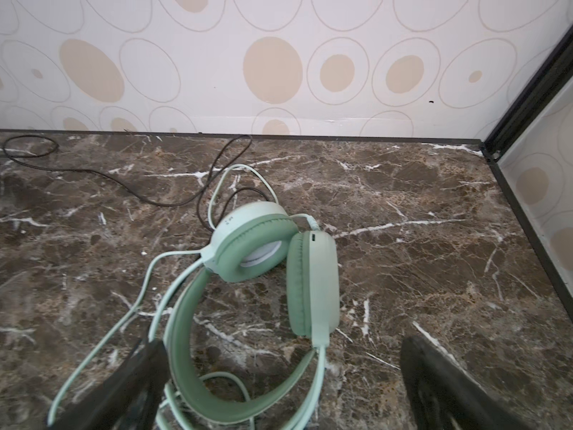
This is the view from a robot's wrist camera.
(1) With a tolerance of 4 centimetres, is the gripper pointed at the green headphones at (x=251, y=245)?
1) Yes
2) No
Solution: 2) No
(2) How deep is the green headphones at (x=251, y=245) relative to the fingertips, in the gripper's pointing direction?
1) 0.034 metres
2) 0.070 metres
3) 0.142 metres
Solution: 3) 0.142 metres
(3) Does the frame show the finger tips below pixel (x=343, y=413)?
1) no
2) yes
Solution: 1) no
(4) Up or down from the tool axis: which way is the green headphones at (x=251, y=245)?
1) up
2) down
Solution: 2) down
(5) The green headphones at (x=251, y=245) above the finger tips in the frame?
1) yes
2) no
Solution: 1) yes
